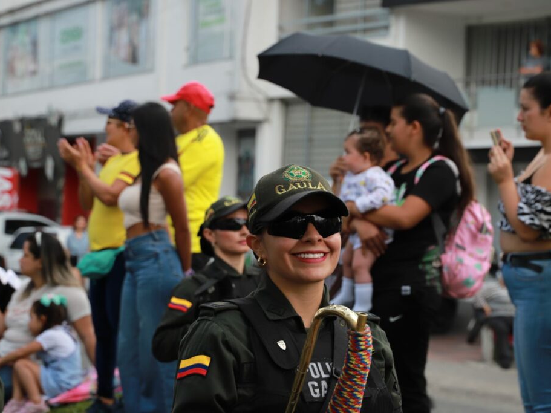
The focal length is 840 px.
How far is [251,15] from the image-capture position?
66.7 feet

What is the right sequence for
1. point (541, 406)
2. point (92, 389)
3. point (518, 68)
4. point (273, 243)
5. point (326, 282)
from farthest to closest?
point (518, 68), point (92, 389), point (326, 282), point (541, 406), point (273, 243)

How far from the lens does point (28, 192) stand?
30861 millimetres

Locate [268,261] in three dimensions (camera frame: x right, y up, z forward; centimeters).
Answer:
(-2, -17, 254)

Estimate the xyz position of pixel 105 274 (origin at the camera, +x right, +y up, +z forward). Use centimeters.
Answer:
(-115, -46, 564)

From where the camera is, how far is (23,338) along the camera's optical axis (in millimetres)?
6872

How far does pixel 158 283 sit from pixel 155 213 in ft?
1.42

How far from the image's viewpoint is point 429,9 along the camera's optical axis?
698 inches

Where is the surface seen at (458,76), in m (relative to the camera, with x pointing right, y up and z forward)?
(3.98, 2.83, 18.18)

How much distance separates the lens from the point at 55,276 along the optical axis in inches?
275

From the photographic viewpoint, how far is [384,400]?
95.5 inches

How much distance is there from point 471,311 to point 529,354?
11.8 metres

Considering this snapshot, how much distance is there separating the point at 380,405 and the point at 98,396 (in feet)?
13.3

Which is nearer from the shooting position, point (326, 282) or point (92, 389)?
point (326, 282)

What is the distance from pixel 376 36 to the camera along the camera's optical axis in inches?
730

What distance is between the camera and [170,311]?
433 centimetres

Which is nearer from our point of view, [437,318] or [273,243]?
[273,243]

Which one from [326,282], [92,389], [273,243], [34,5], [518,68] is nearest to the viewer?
[273,243]

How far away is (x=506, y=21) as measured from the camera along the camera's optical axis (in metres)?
17.5

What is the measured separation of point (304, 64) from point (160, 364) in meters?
2.33

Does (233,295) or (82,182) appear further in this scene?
(82,182)

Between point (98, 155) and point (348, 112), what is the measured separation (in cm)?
185

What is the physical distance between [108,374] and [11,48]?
26.2 metres
